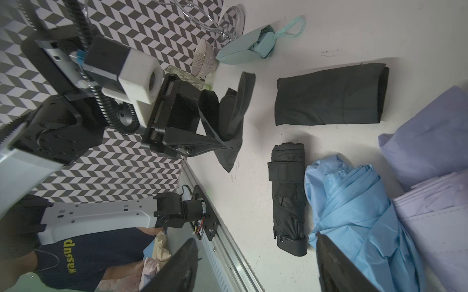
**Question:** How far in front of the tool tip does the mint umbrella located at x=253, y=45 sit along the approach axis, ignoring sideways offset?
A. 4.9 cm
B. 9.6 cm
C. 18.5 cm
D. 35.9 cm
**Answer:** D

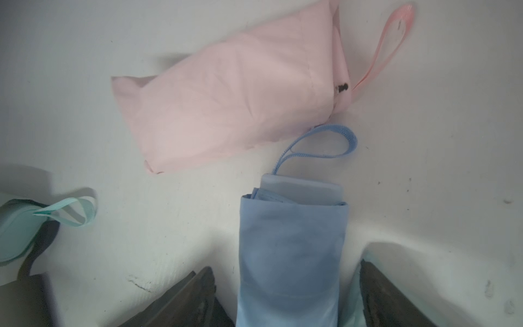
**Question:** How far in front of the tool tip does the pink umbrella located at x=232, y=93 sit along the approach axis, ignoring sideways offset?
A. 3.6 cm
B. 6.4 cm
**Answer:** B

